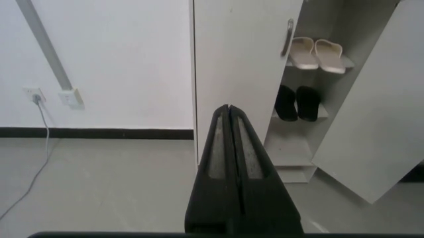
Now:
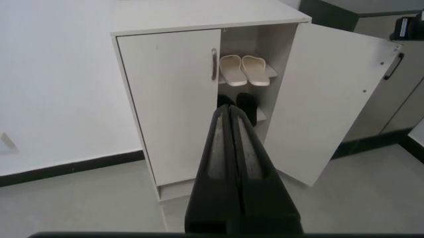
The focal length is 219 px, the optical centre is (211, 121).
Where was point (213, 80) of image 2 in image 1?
[282, 56]
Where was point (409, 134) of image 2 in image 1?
out of view
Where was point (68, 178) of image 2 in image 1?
[119, 143]
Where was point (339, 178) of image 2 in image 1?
[405, 205]
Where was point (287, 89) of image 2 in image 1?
[364, 82]
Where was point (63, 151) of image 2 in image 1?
[120, 115]
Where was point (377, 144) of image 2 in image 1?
out of view
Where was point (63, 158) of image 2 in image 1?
[119, 123]
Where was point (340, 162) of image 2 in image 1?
[409, 187]
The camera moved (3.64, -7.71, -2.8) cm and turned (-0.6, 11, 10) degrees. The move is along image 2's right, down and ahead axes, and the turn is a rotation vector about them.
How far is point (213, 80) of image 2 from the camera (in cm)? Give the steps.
Same point in image 1: (282, 56)
Lens distortion: small
Without the rotation = (282, 56) rotated by (0.6, -11, -10) degrees = (226, 49)
Shift in y = 49 − 80 = -31 px
Pixels from centre = 49 − 121 = -72 px
Depth = (focal length × move down − pixels from centre × move ahead) ÷ shift = (219 × (-7.71) − (-72) × (-2.8)) ÷ (-31) = (-1688.49 − 201.6) ÷ (-31) = -1890.09 ÷ (-31) = 61.0 cm
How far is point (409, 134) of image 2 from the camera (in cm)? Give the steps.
Same point in image 1: out of view, so can't triangulate
Estimated depth ≈ 134.9 cm
